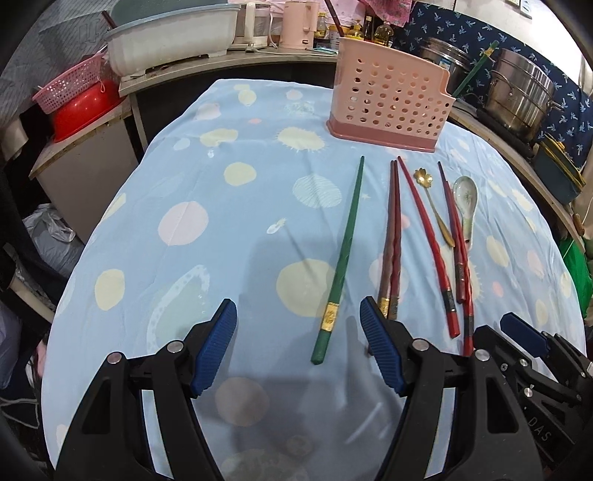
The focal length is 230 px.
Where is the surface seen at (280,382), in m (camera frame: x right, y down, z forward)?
(-0.010, 0.080, 0.112)

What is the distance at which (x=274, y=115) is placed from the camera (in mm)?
317

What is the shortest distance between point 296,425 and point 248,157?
0.807ft

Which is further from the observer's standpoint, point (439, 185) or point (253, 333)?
point (439, 185)

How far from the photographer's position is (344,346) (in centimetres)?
12.9

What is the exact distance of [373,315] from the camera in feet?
0.327

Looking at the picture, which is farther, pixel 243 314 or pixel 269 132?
pixel 269 132

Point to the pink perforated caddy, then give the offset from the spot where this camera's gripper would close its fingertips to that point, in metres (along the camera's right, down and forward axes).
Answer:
[390, 99], offset (0.124, -0.222, 0.112)

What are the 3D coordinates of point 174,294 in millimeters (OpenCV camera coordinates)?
(-83, 37, 136)

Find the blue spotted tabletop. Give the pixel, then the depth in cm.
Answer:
[192,207], 18.5 cm

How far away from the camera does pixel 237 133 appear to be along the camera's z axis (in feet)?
0.892

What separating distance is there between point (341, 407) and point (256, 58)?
0.714m

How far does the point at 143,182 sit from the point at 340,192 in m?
0.212

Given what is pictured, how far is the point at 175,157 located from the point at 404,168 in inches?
11.19

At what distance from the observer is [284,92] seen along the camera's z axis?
365mm

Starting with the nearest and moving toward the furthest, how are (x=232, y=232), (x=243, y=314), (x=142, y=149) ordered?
1. (x=243, y=314)
2. (x=232, y=232)
3. (x=142, y=149)

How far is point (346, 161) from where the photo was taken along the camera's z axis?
25.5 centimetres

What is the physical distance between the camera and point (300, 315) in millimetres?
139

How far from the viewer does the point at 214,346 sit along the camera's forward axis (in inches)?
3.36
